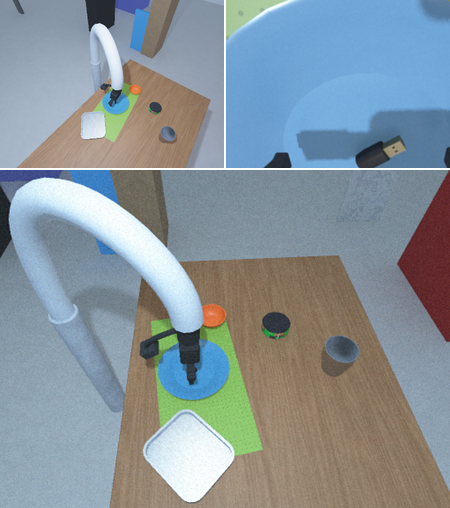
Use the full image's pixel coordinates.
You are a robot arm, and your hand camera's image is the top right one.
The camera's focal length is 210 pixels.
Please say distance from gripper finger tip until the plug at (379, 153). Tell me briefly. The separation between the fingertips and the plug at (379, 153) measures 0.9 cm.
